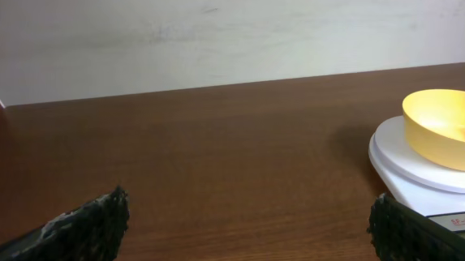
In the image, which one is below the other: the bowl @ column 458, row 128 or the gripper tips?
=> The gripper tips.
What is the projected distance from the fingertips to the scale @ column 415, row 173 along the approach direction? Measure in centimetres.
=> 16.0 cm.
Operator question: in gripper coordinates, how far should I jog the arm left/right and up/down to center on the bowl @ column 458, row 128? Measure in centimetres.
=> Right: 26.2 cm; down: 9.0 cm.
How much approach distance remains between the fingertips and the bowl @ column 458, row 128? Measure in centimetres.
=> 22.3 cm.
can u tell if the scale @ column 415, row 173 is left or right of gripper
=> Right.
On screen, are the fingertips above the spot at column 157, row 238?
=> Yes.
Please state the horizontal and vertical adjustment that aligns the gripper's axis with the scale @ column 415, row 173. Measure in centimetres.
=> Right: 17.8 cm; down: 11.1 cm.
